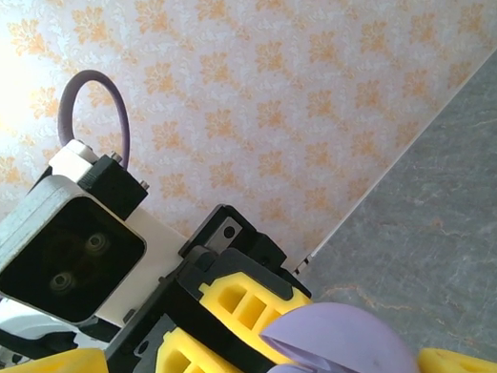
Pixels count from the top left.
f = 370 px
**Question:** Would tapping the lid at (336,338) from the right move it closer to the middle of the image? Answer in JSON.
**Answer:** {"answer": "yes"}

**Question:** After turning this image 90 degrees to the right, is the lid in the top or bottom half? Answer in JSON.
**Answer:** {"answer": "bottom"}

